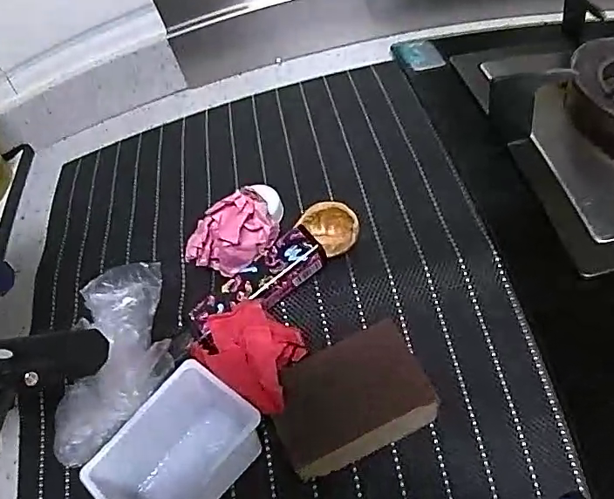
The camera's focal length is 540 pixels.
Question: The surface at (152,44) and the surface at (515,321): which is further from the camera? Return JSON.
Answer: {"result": "surface at (152,44)"}

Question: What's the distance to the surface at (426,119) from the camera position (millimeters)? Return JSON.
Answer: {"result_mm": 374}

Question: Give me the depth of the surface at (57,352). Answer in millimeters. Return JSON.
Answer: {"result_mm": 172}

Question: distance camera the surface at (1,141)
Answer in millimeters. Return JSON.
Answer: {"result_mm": 466}

